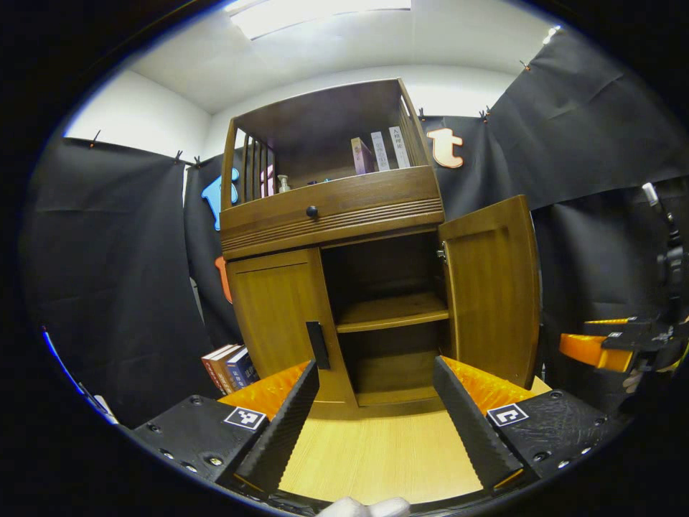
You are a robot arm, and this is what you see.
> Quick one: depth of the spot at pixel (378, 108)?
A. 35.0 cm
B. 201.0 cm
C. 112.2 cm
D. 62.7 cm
D.
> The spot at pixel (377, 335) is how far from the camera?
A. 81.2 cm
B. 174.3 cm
A.
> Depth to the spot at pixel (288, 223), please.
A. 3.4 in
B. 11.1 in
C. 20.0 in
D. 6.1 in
C.
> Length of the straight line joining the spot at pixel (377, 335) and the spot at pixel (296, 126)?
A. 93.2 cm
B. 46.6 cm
A.
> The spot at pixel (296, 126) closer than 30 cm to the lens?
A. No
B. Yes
A.
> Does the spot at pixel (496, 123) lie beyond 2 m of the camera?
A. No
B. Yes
A.
